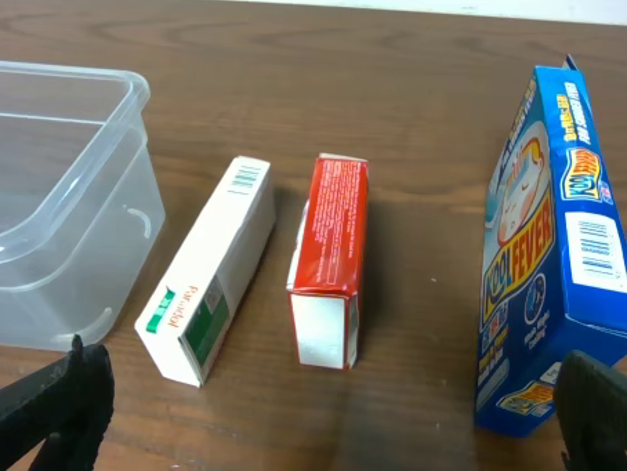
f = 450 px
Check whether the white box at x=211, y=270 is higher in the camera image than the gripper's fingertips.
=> Yes.
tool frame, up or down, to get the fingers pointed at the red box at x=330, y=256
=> In gripper coordinates, the vertical direction toward the red box at x=330, y=256 is down.
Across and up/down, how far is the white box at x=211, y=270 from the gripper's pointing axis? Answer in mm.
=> Move the gripper 58 millimeters to the left and 39 millimeters down.
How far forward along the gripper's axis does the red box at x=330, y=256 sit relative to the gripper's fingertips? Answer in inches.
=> Still 3.9 inches.
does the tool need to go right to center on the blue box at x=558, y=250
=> Yes
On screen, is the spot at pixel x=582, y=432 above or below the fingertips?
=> In the image, the spot at pixel x=582, y=432 is below the fingertips.
